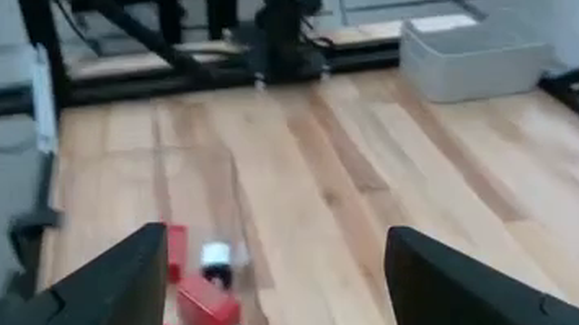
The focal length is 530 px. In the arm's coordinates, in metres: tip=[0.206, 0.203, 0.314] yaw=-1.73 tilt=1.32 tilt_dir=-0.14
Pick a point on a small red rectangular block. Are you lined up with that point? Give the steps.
Small red rectangular block: at (207, 306)
Going straight down, the gripper lands: below the picture
Error right in the picture ≈ -0.050 m
Error up in the picture ≈ 0.215 m
Picture right, in the arm's axes = (cos(yaw), sin(yaw)) = (cos(-1.73), sin(-1.73)) = (-0.159, -0.987)
Picture up, in the arm's axes = (-sin(yaw), cos(yaw)) = (0.987, -0.159)
Move = error right · picture right + error up · picture up = -0.050 · (-0.159, -0.987) + 0.215 · (0.987, -0.159) = (0.220, 0.015) m
Target = tip + move = (0.206, 0.203) + (0.220, 0.015) = (0.426, 0.218) m
Distance to move = √(0.220² + 0.015²) = 0.221 m
Lined up (within 0.02 m)? 0.221 ≥ 0.02, so no
